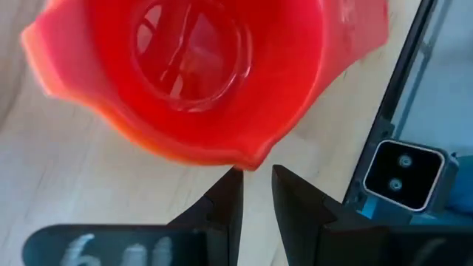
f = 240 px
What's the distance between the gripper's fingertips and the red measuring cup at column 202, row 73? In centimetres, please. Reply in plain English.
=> Distance from the fingertips to the red measuring cup at column 202, row 73: 6 cm.
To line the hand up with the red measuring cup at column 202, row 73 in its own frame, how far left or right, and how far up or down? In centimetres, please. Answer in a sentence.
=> Shift 3 cm to the left and 4 cm up.
